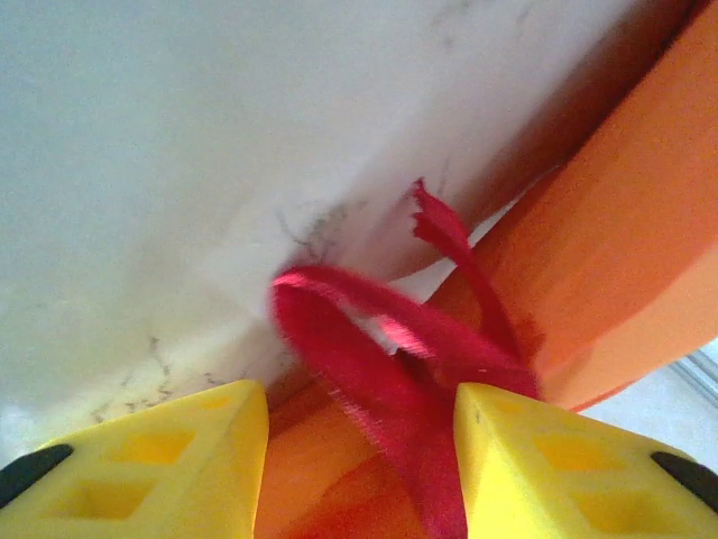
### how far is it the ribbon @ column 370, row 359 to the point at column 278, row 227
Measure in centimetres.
3.5 centimeters

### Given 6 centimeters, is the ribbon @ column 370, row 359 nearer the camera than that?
no

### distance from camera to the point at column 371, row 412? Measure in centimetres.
9.1 centimeters

